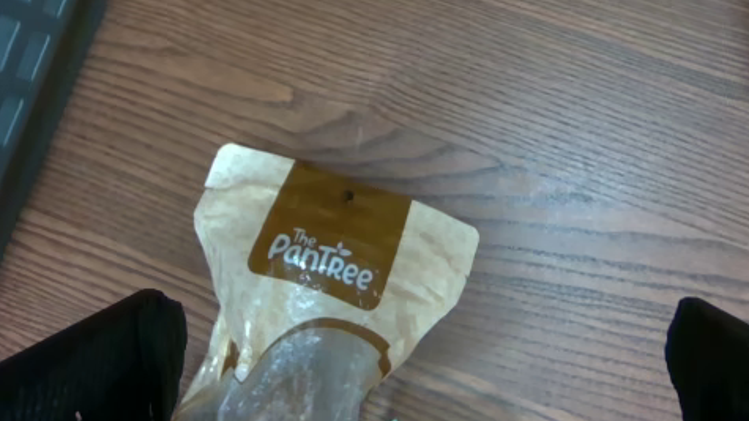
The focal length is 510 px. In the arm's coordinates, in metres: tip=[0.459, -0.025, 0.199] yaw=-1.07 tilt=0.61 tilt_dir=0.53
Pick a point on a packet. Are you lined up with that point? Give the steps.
Packet: pixel (341, 259)
Where the gripper would land if lowered straight down: (426, 253)
Error right in the picture ~ -0.042 m
Error up in the picture ~ -0.002 m
Picture right, in the arm's axes = (cos(yaw), sin(yaw)) = (cos(-1.07), sin(-1.07)) = (0.480, -0.877)
Picture up, in the arm's axes = (-sin(yaw), cos(yaw)) = (0.877, 0.480)
Move = error right * picture right + error up * picture up = -0.042 * (0.480, -0.877) + (-0.002) * (0.877, 0.480) = (-0.022, 0.036) m
New position = tip + move = (0.459, -0.025) + (-0.022, 0.036) = (0.437, 0.011) m
Distance to move = sqrt((-0.022)**2 + 0.036**2) = 0.042 m
Lined up (within 0.02 m)? 0.042 >= 0.02, so no
